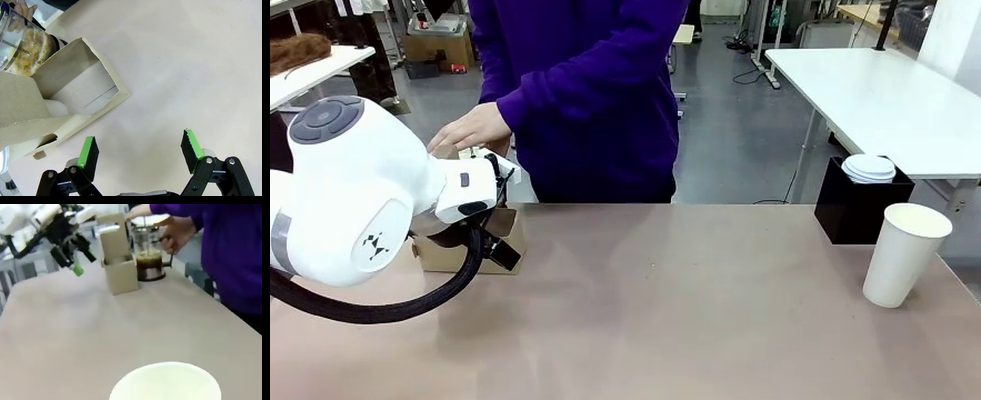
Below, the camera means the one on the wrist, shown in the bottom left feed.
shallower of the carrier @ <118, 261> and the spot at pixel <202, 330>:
spot at pixel <202, 330>
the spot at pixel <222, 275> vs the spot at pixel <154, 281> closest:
spot at pixel <222, 275>
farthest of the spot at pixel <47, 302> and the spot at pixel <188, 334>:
spot at pixel <47, 302>
